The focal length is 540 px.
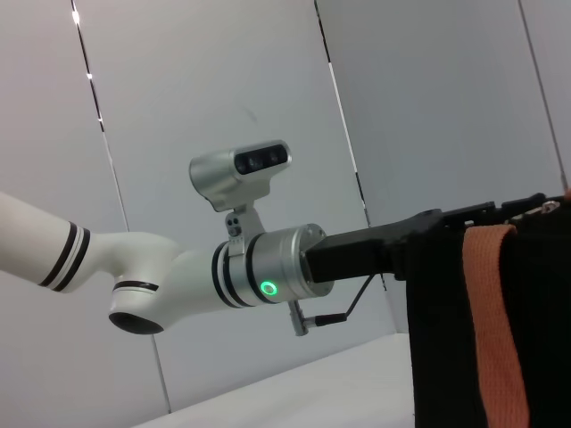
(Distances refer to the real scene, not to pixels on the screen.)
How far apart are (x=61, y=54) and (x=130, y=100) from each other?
11.3cm

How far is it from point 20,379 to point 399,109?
66.2 centimetres

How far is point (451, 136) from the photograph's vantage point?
0.76 metres

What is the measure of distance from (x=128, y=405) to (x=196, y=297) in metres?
0.37

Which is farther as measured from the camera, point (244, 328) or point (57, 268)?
point (244, 328)

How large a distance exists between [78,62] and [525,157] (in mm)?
634

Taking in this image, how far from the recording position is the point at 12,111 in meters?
0.76

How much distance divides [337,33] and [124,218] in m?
0.48

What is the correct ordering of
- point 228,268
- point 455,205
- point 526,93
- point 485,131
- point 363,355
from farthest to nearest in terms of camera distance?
point 363,355, point 455,205, point 485,131, point 526,93, point 228,268

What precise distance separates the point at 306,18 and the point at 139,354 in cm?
63.6

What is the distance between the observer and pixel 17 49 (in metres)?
0.77

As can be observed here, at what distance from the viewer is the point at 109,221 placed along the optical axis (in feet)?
2.60

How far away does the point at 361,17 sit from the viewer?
87.7cm

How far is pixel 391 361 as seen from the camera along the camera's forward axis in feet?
2.59

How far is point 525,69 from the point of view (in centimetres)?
62.9

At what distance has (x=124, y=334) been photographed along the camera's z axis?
78.0 centimetres

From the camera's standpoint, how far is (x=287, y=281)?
0.43 metres

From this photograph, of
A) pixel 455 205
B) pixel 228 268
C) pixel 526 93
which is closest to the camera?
pixel 228 268

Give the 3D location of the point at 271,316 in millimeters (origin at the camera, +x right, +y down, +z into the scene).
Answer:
(-32, 165, 873)

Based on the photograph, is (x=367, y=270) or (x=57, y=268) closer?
(x=367, y=270)

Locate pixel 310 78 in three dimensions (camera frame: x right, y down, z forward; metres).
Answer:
(0.035, -0.244, 0.966)

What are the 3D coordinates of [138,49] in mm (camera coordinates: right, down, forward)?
(-238, -259, 848)

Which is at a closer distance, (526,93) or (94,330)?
(526,93)
